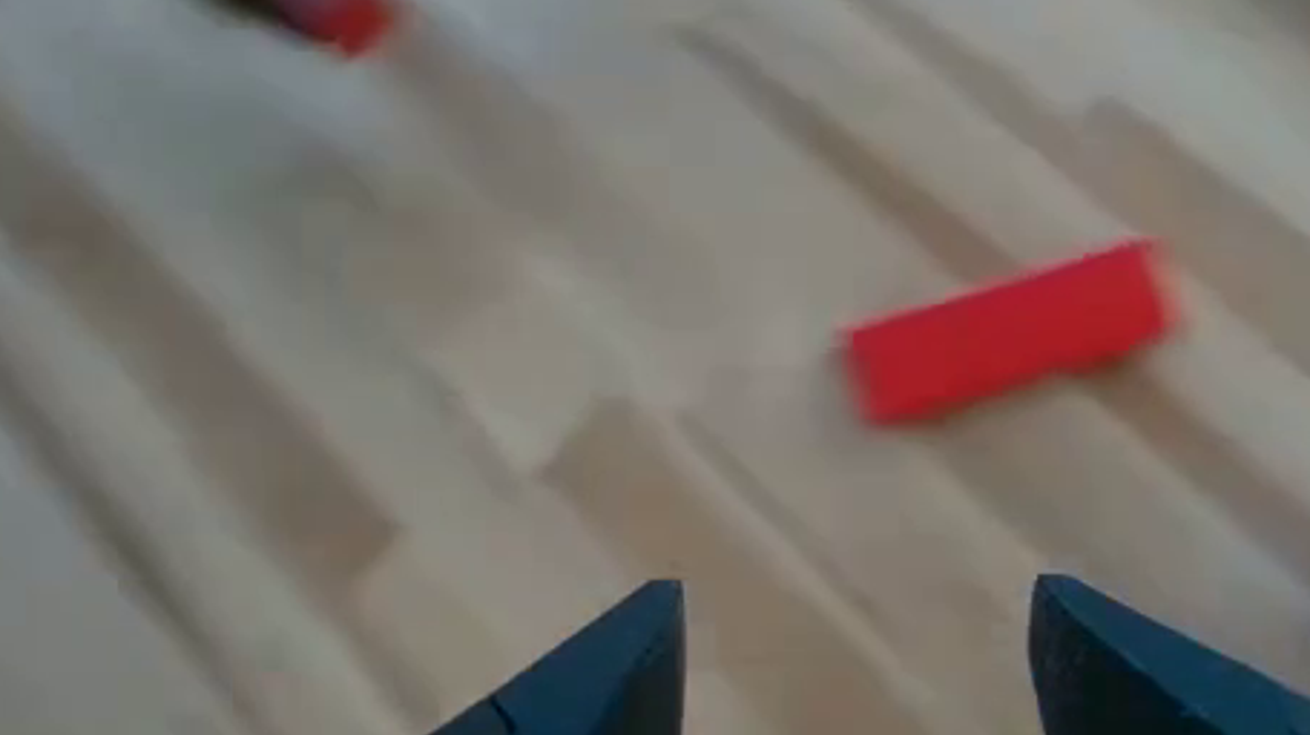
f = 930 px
I'm curious how wide the red block seen at (1052,322) is. Answer in cm. Answer in a sentence.
To fit around the red block seen at (1052,322), the fingers should spread 2.9 cm.
For this image, determine the depth of the red block seen at (1052,322). Answer in cm. Answer in a sentence.
Looking through the camera, the red block seen at (1052,322) is about 26.1 cm away.
How long does the red block seen at (1052,322) measure from end to end, in cm? Answer in a sentence.
Judging from the image, the red block seen at (1052,322) is about 8.7 cm long.
